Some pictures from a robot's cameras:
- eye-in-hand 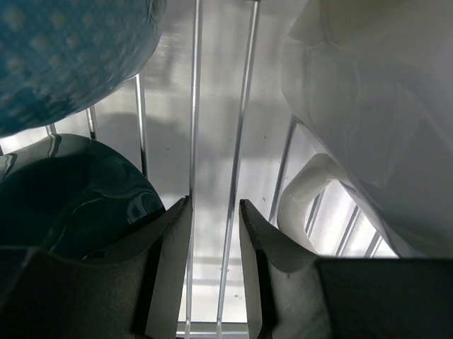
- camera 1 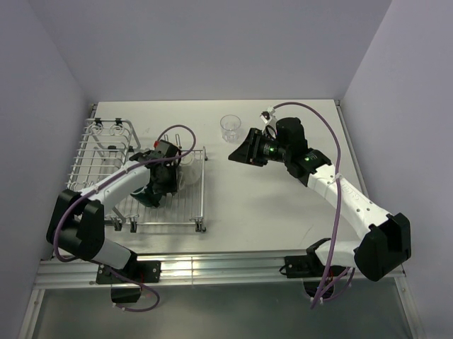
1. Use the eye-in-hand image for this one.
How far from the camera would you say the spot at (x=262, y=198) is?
21.2 cm
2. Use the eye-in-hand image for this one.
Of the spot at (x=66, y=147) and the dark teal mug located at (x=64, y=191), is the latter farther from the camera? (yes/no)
no
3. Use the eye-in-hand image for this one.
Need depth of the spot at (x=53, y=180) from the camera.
9.4 cm
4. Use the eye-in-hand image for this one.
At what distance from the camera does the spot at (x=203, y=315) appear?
28.8 cm
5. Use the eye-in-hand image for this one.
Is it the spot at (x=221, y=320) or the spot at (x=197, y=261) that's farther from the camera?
the spot at (x=221, y=320)
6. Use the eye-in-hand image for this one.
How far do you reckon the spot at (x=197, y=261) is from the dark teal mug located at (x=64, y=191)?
17.3 cm
